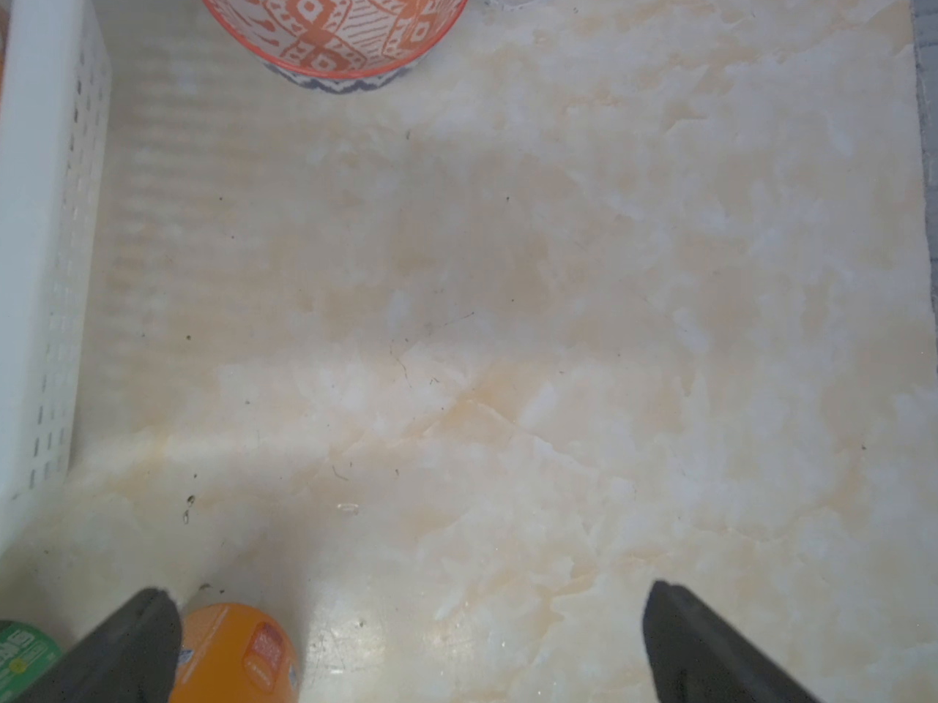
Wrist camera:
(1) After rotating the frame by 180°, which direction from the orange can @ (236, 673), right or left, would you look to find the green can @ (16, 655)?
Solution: right
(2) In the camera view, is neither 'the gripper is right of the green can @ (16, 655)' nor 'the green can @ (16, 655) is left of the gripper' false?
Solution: yes
